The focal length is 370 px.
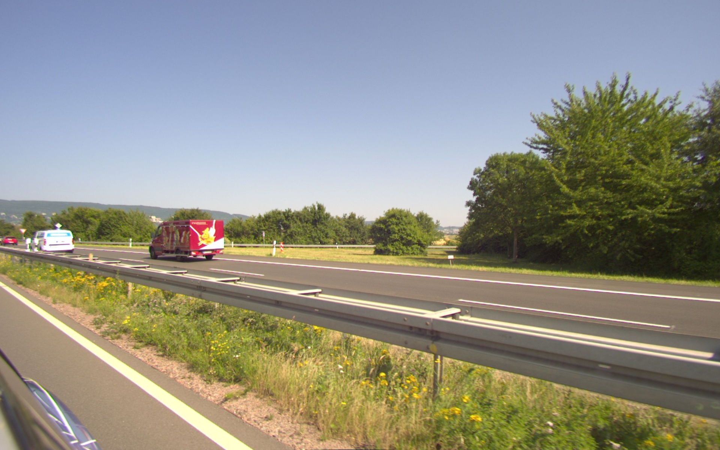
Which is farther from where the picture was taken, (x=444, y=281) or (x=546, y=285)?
(x=444, y=281)

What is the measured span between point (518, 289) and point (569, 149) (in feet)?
43.8

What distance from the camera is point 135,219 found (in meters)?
76.5

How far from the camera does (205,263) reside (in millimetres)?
20709

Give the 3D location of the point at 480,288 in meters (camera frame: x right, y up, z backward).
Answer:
(3.66, -1.82, -10.84)

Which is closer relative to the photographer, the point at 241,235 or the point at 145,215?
the point at 241,235

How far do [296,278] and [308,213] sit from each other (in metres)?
60.5

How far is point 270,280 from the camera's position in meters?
13.2

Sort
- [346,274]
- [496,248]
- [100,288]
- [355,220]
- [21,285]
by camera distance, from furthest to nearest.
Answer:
[355,220] → [496,248] → [346,274] → [21,285] → [100,288]

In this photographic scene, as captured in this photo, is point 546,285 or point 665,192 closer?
point 546,285

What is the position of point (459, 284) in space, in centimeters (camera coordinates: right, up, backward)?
(323, -183, -1151)

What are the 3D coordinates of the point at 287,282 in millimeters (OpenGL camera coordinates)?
(-2257, -1928, -12532)

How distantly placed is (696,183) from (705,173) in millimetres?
544

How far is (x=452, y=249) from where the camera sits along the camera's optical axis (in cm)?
7852

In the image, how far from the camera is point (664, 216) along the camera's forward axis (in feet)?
59.8

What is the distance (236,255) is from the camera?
20.2 m

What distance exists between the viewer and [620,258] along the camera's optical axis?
22.2 metres

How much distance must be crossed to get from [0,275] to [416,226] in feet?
132

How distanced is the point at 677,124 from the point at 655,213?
597 centimetres

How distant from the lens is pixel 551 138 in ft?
68.5

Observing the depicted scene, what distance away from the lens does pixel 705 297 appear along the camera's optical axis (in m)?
8.83

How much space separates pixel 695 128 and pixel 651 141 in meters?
2.32

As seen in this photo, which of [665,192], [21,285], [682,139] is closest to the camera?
[21,285]
